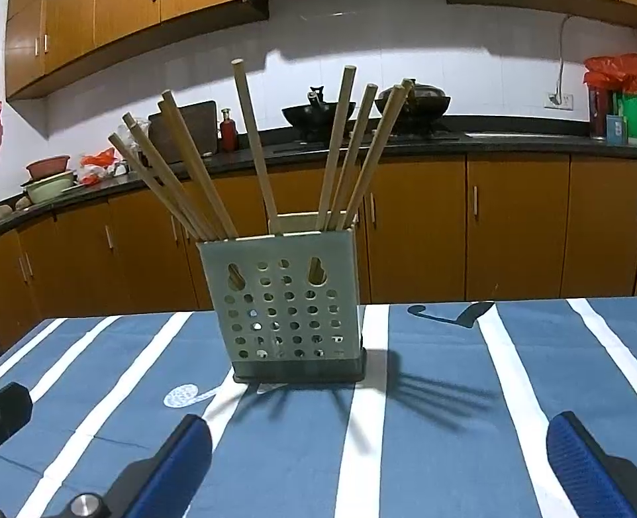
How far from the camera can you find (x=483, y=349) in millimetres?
381

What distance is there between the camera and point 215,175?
1.548 metres

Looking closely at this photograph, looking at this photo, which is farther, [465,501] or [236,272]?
[236,272]

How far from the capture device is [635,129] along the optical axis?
57.26 inches

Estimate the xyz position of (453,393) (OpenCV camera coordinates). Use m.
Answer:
(0.115, 0.115, 0.321)

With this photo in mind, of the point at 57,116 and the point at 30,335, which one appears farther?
the point at 57,116

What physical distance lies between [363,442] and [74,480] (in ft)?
0.820

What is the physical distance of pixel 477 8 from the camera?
1645mm

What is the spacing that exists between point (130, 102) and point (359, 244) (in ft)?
5.379

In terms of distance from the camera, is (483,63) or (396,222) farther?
(483,63)

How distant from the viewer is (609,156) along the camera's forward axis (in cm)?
125.7

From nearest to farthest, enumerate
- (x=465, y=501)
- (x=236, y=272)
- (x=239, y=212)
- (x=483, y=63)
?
(x=465, y=501), (x=236, y=272), (x=239, y=212), (x=483, y=63)

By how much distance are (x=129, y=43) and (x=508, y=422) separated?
223.5 centimetres

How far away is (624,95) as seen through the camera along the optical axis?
143.9 cm

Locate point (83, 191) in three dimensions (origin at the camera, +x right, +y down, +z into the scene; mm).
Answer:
(-1156, -352, 1732)

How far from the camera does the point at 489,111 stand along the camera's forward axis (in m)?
1.803

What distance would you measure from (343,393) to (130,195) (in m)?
1.594

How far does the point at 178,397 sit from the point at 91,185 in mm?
1973

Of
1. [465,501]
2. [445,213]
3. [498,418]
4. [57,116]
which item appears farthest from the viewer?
[57,116]

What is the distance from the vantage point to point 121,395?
1.226 feet

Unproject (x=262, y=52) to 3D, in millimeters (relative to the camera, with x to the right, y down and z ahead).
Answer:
(-319, -1067, 1905)

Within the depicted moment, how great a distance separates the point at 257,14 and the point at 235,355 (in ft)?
6.208

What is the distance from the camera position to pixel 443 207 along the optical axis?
4.757 ft
